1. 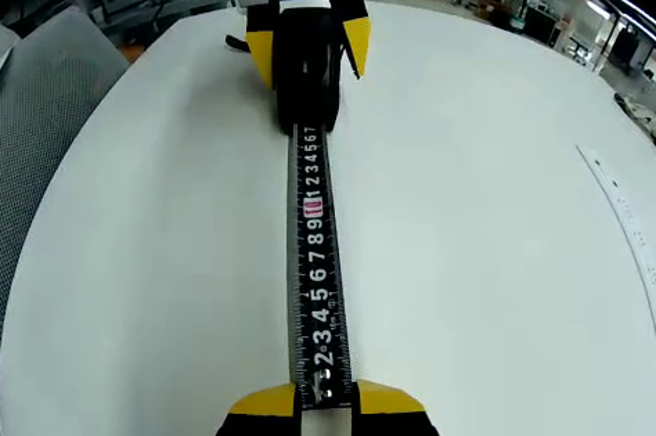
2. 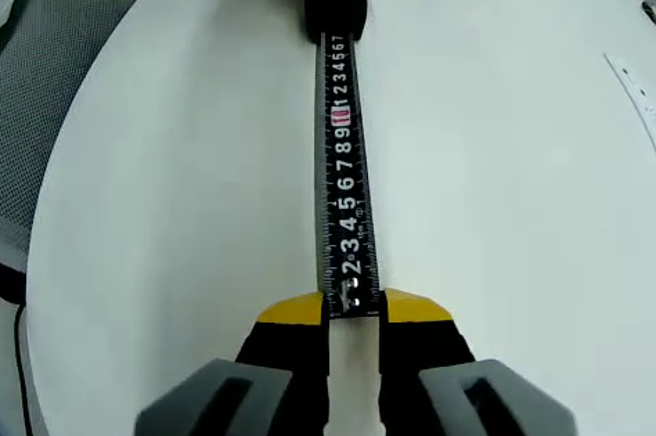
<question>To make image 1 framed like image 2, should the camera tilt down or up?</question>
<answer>down</answer>
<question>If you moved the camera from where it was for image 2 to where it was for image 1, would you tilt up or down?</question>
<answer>up</answer>
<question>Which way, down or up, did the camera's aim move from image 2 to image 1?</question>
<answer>up</answer>
